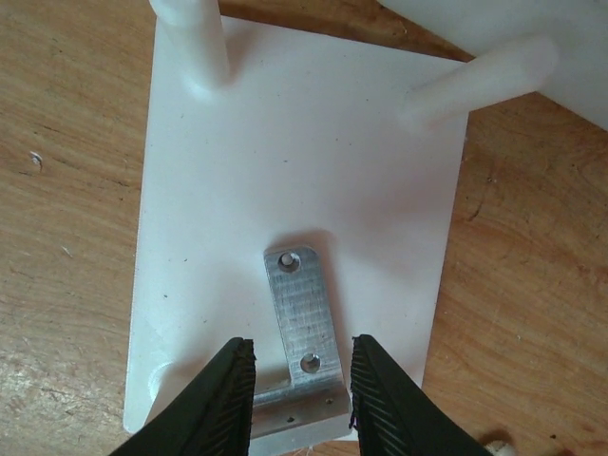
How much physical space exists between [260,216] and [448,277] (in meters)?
0.093

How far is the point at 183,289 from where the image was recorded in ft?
0.456

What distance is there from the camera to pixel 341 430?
5.23 inches

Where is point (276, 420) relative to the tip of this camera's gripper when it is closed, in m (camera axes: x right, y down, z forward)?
(-0.010, 0.037, 0.037)

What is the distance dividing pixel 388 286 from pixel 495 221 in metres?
0.063

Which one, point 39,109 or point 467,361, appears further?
point 467,361

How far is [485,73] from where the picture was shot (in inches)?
3.68

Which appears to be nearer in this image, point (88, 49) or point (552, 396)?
point (88, 49)

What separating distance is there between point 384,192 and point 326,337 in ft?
0.199

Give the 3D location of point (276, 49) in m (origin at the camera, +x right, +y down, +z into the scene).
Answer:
(-0.009, -0.063, 0.132)

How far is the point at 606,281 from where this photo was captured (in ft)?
0.592

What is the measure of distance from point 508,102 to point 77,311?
0.671ft

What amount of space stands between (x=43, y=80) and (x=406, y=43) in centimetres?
14.3

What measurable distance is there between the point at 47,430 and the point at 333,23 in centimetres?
20.7

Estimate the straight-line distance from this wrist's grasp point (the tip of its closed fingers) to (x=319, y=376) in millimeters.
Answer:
55

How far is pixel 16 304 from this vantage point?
14.6cm

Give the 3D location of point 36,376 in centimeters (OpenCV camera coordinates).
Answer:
(-10.9, 6.2, 15.0)

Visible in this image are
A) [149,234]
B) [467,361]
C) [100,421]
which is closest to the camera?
[149,234]

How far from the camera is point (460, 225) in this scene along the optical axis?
16.7 cm

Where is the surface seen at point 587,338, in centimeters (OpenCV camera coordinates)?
(14.4, 5.7, 18.3)

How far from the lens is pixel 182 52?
96mm

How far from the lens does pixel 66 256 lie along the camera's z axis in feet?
0.479

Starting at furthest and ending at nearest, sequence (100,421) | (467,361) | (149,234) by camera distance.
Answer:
1. (467,361)
2. (100,421)
3. (149,234)

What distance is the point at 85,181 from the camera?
0.143 meters

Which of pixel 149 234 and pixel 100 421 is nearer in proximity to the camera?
pixel 149 234

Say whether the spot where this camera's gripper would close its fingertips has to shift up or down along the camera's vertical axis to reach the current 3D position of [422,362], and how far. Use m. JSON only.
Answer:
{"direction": "down", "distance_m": 0.025}

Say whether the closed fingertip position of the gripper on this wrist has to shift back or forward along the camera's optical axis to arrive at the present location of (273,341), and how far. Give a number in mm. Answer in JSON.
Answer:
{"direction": "forward", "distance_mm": 50}
